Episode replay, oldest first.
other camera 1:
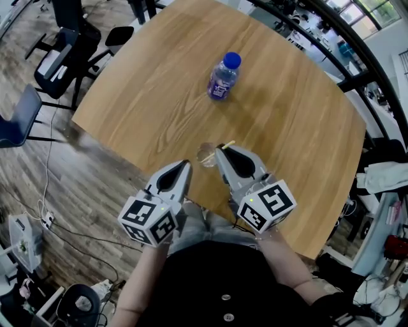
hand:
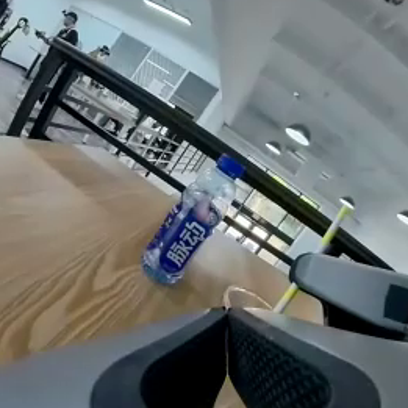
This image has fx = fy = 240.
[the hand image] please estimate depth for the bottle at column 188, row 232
12.8 inches.

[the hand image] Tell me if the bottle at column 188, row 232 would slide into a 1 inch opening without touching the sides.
No.

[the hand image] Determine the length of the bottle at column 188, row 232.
8.4 inches.

